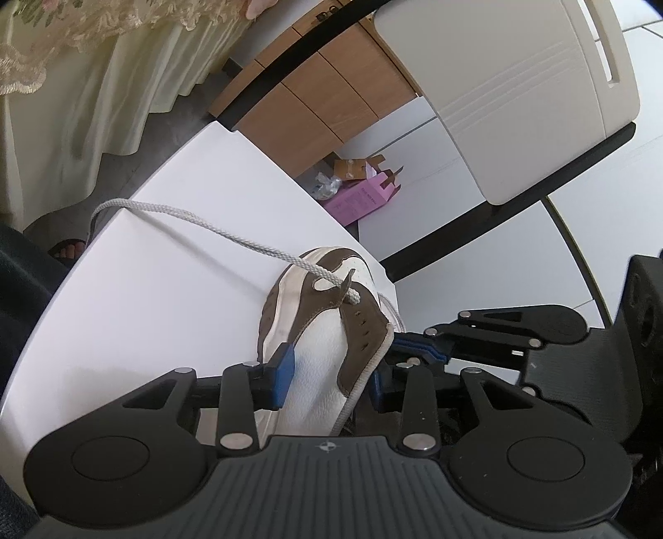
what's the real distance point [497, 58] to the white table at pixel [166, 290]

roughly 38.5 cm

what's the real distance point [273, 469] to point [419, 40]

roughly 35.0 cm

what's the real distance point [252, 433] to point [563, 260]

roughly 81.0 cm

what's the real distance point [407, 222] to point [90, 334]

roughly 103.8 cm

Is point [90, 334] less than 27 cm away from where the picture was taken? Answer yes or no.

yes

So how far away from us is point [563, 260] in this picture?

roughly 60.1 cm

